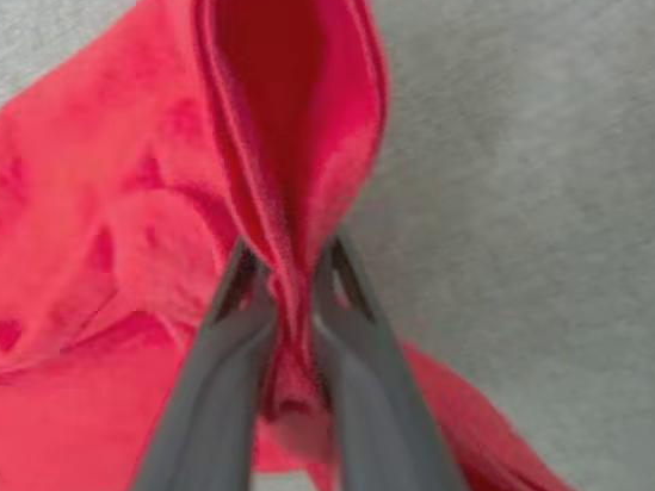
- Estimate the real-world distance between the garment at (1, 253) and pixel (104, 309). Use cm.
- approx 5.1 centimeters
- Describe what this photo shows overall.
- A close view from above shows bright red fabric bunched and draped over a plain grey surface. Two dark grey gripper fingers reach in from the bottom edge, with part of the fabric pinched up between them. The fabric spreads across the left side, and the right side is mostly bare grey surface.
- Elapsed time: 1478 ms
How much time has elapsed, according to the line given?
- The elapsed time is 1478 ms.
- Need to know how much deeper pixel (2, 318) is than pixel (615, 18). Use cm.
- I'd say 6.5 centimeters.
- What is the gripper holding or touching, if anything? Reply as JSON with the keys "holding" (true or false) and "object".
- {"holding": true, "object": "red fabric"}
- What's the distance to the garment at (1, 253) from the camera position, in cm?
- Somewhere near 20.6 centimeters.
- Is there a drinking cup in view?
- No, there isn't.
